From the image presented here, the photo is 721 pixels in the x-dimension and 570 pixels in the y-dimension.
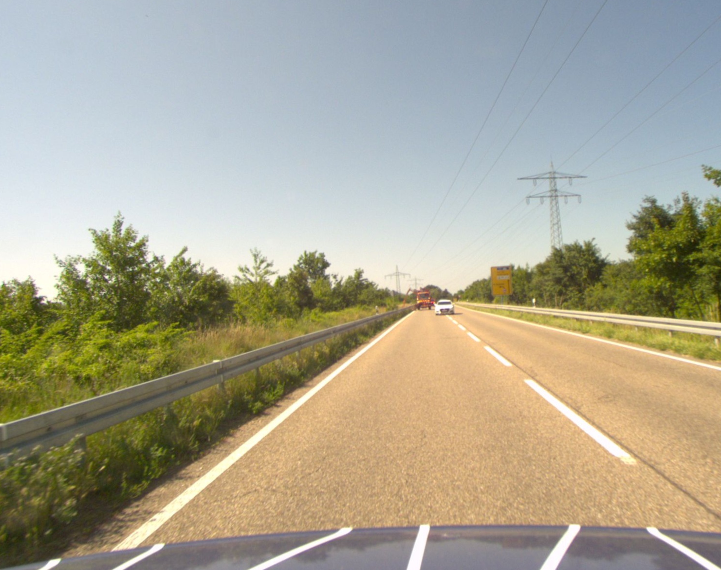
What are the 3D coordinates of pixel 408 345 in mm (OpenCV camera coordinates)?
(1836, 2200, 15773)

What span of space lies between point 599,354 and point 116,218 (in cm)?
1513

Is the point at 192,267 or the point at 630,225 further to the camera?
the point at 630,225

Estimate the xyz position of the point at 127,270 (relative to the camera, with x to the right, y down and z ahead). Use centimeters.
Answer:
(-764, -44, 1639)

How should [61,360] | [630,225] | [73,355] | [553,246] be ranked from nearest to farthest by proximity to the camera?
[61,360] < [73,355] < [630,225] < [553,246]

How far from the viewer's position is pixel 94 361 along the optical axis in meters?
10.2

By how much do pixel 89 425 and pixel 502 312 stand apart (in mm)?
33992

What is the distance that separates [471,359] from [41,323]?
1136cm

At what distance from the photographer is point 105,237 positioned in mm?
15982

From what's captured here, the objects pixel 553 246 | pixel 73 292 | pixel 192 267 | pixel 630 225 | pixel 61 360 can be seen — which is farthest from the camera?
pixel 553 246

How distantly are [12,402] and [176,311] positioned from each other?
33.7ft

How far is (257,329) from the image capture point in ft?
68.1

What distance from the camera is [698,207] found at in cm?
2169

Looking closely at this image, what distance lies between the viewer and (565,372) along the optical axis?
897cm

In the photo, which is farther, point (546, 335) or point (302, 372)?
point (546, 335)

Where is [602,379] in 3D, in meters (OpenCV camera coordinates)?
(4.81, 1.86, 8.05)

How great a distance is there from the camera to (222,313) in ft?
68.3

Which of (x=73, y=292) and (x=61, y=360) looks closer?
(x=61, y=360)

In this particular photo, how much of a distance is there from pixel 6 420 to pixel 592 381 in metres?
9.74

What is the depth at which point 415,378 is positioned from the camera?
9.18 m

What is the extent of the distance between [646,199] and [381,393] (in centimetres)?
2306

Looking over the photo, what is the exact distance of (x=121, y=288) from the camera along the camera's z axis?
16580 millimetres

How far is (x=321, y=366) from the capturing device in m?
10.6
